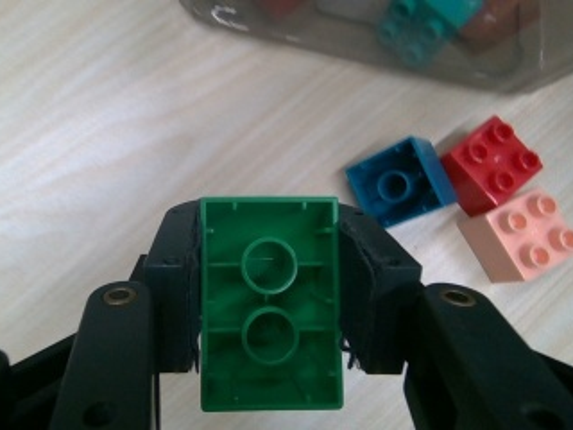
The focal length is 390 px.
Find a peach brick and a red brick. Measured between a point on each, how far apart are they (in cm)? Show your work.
Peach brick: pixel (523, 239), depth ~ 16.4 cm
Red brick: pixel (493, 162), depth ~ 17.1 cm
Offset across the image ~ 3.5 cm
Depth offset = 17.1 - 16.4 = 0.7 cm
Total distance = sqrt(offset across the image**2 + depth offset**2) = sqrt(3.5**2 + 0.7**2) = 3.6 cm
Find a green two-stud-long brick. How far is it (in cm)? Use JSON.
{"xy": [273, 298], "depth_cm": 9.4}
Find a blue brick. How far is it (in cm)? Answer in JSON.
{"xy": [396, 180], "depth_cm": 16.9}
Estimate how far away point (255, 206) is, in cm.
9.5
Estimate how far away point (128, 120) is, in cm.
18.4
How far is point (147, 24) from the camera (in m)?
0.195
